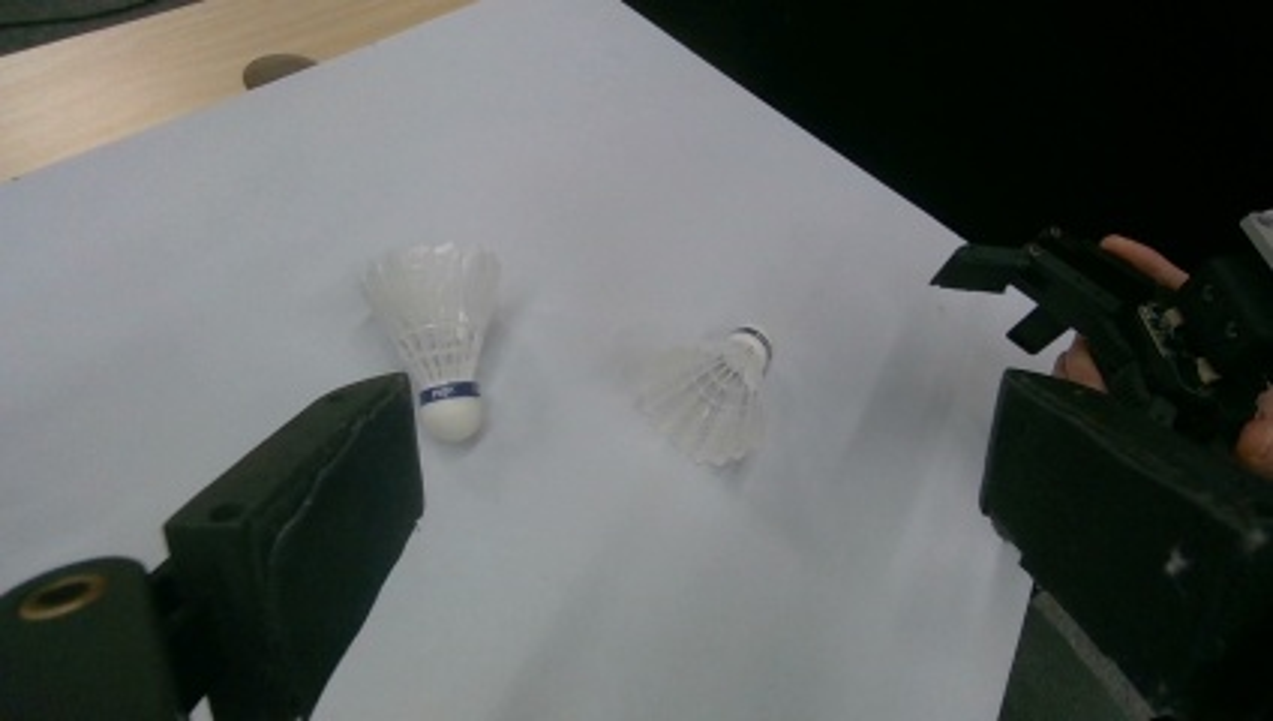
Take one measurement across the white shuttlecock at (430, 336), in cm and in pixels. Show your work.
Actual size ≈ 7.8 cm
Opposite edges: (430, 247), (430, 434)
Size in the image = 434 − 247 = 187 px
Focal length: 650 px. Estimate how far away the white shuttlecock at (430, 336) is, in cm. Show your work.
Depth = focal length × actual size / size in the image = 650 × 7.8 / 187 = 27.1 cm
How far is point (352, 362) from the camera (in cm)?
29.6
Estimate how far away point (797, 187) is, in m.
0.455
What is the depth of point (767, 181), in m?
0.450
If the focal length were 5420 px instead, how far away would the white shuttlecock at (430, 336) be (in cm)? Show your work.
Depth = focal length × actual size / size in the image = 5420 × 7.8 / 187 = 226.1 cm
